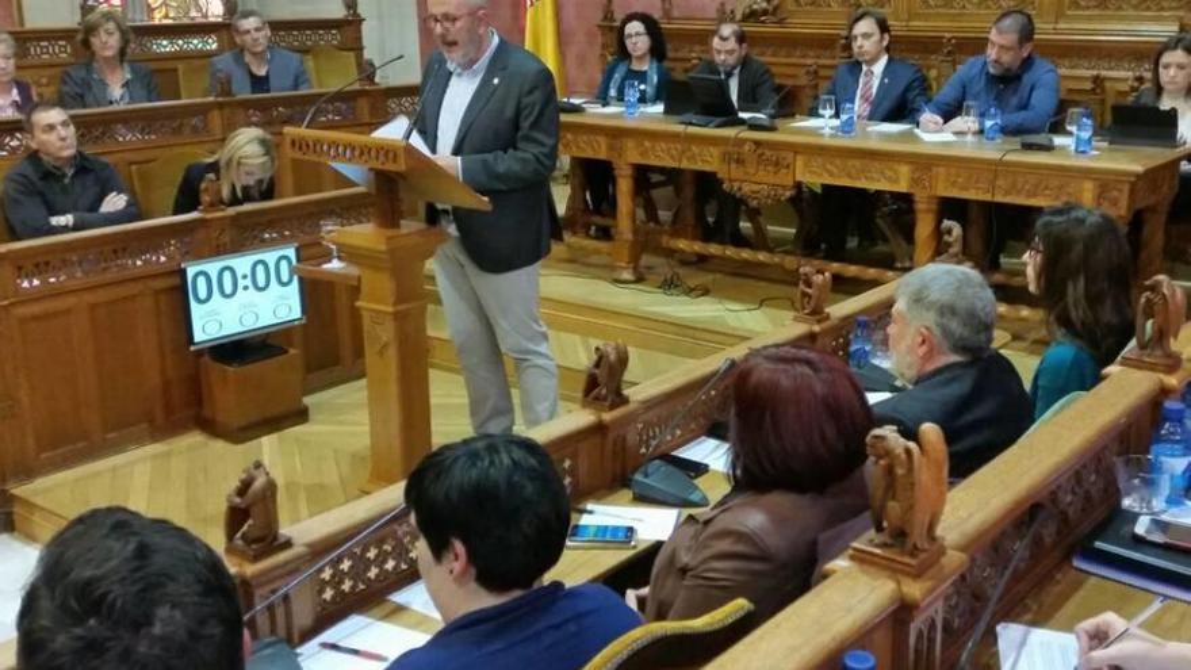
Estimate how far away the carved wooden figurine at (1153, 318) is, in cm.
271.1
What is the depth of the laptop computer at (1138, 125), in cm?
501.2
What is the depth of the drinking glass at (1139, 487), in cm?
246.9
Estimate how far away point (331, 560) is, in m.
2.13
